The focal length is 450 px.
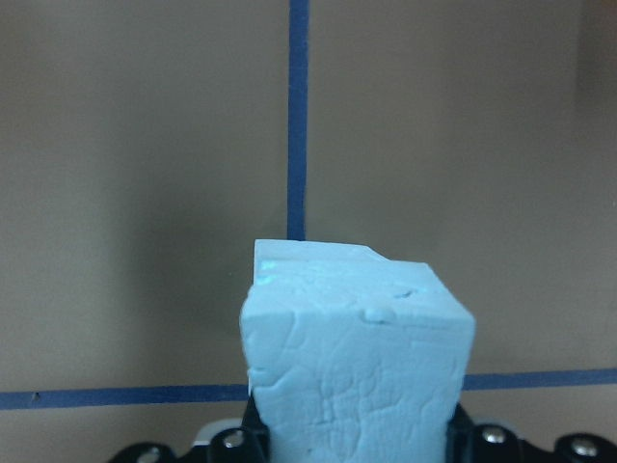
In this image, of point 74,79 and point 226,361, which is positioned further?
point 226,361

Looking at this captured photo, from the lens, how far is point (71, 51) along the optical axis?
0.22 metres

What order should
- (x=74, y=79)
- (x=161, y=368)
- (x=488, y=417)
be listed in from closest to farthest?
(x=74, y=79) < (x=161, y=368) < (x=488, y=417)

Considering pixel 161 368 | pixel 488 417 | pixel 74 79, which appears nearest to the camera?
pixel 74 79

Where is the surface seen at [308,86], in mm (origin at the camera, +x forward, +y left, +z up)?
(228, 1, 75)

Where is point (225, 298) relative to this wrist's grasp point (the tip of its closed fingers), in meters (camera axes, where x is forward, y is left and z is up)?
(0.080, 0.059, 0.022)

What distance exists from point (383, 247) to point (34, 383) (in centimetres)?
20.1

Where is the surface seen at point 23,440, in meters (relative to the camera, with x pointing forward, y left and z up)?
(0.241, 0.156, -0.113)

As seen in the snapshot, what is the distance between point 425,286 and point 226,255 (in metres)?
0.13

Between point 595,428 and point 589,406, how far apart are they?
0.02 m

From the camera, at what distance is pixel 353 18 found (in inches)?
8.89

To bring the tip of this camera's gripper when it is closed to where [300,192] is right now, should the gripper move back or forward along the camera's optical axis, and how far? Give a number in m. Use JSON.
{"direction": "forward", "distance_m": 0.075}

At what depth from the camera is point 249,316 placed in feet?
0.38

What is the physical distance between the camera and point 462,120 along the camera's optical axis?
0.780 ft

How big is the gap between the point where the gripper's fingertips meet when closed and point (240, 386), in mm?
105

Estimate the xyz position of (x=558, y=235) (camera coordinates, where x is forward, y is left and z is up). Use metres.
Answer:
(0.252, -0.140, -0.001)

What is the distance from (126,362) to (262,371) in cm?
15.3

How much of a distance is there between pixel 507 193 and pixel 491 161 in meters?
0.02

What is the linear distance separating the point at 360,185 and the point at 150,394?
16.0 cm

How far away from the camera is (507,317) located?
0.26 meters

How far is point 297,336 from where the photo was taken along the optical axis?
118mm

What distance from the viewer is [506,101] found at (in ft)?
0.78

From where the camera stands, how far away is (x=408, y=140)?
9.32 inches

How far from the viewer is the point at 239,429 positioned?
113mm

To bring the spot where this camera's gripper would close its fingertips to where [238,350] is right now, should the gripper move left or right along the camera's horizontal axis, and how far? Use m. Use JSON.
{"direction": "left", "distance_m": 0.052}

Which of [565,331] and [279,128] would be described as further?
[565,331]

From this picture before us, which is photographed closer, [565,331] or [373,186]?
[373,186]
